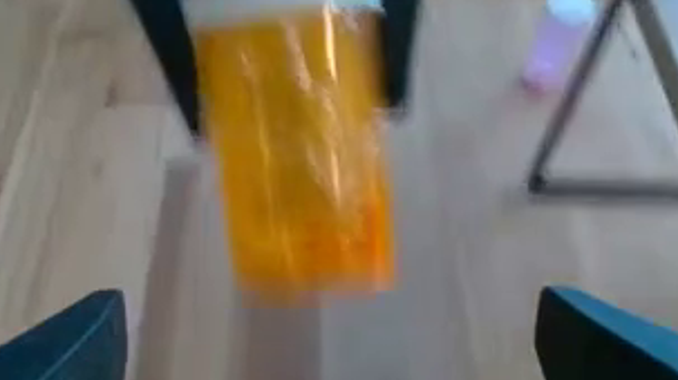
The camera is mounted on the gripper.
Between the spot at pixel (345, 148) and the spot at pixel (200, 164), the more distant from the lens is the spot at pixel (200, 164).
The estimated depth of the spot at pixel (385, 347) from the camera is 13.8 inches.
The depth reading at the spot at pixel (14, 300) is 13.5 inches.
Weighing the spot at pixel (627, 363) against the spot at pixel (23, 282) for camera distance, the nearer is the spot at pixel (627, 363).
